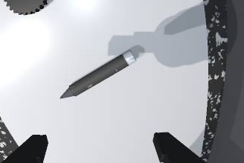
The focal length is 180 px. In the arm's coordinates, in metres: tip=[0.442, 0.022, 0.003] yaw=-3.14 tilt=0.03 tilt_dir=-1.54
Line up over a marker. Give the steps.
Marker: pixel (100, 74)
Spot straight below the gripper: (99, 75)
Gap right in the image ≈ 0.001 m
Gap up in the image ≈ 0.001 m
Image right, in the arm's axes = (cos(yaw), sin(yaw)) = (cos(-3.14), sin(-3.14)) = (-1.000, -0.002)
Image up, in the arm's axes = (-sin(yaw), cos(yaw)) = (0.002, -1.000)
Move = gap right × image right + gap up × image up = 0.001 × (-1.000, -0.002) + 0.001 × (0.002, -1.000) = (-0.001, -0.001) m
New position = tip + move = (0.442, 0.022) + (-0.001, -0.001) = (0.441, 0.021) m
Length of the move = √((-0.001)² + (-0.001)²) = 0.001 m
Lined up before moving (within 0.02 m)? 0.001 < 0.02, so yes
